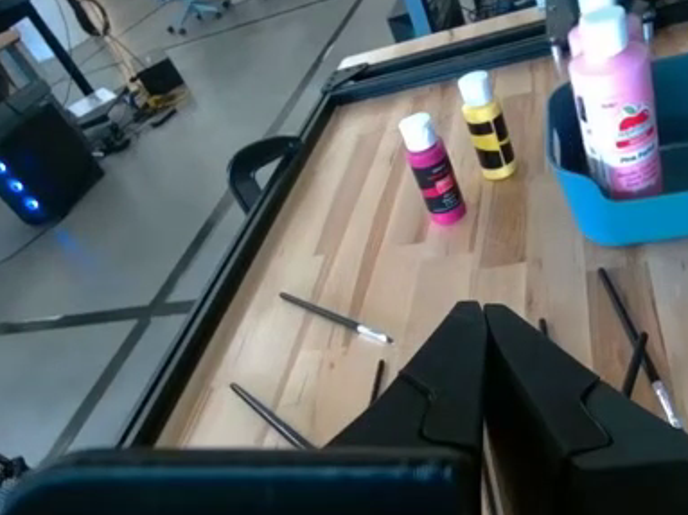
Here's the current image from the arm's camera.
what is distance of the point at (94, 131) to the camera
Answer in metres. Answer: Around 4.00 m.
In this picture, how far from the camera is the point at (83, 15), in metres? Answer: Around 4.72 m.
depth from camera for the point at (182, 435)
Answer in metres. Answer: Around 0.45 m.
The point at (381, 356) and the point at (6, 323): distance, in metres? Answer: Around 2.68 m.
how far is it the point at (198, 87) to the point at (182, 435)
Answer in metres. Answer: Around 4.25 m.
